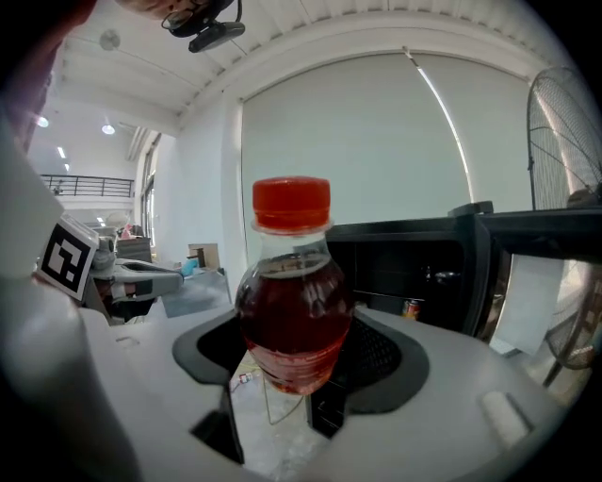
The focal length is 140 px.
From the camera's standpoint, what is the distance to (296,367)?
7.8cm

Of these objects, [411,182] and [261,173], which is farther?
[261,173]

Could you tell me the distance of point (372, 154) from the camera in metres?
0.778

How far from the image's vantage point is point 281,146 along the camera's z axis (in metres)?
1.020

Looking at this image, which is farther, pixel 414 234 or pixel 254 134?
pixel 254 134

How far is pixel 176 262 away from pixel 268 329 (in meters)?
2.097

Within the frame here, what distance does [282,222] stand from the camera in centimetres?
6.7

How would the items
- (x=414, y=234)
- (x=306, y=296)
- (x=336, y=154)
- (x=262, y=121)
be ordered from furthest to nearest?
(x=262, y=121) → (x=336, y=154) → (x=414, y=234) → (x=306, y=296)

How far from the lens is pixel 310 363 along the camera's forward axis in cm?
7.8

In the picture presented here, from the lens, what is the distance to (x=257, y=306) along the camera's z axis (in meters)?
0.074

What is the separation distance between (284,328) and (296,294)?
0.068 ft

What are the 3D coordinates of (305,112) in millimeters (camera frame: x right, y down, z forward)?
(43, -1028, 906)

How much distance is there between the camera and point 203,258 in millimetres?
1105

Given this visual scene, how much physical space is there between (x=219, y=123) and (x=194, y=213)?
3.063 feet

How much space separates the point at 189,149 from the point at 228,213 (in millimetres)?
1059

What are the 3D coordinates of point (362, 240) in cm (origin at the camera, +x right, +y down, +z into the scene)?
(11.1, -0.1, 24.7)

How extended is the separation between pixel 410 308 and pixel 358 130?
3.472 feet

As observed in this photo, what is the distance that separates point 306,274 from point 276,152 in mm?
1238

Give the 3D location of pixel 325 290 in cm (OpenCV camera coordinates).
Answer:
(1.3, 2.7, 7.5)

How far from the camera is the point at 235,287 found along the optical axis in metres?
1.116

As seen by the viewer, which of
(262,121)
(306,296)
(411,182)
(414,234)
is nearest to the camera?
(306,296)

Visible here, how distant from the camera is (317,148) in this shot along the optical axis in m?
0.913

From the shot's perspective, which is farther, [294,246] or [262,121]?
[262,121]
